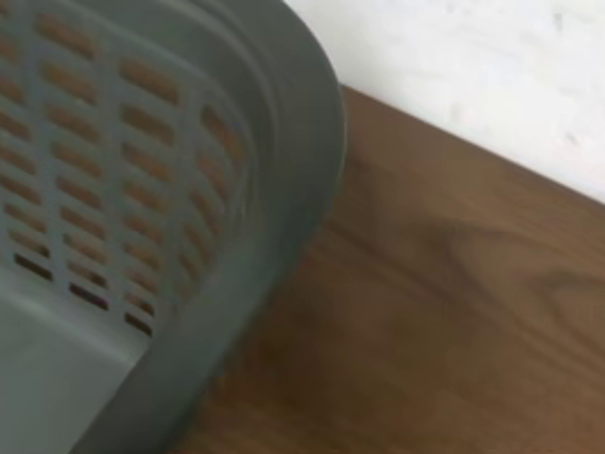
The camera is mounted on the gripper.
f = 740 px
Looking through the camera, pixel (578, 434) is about 0.47 m away.
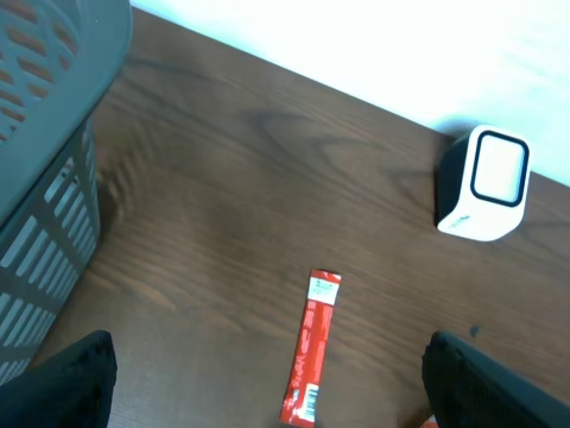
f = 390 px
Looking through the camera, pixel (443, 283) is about 0.48 m away.
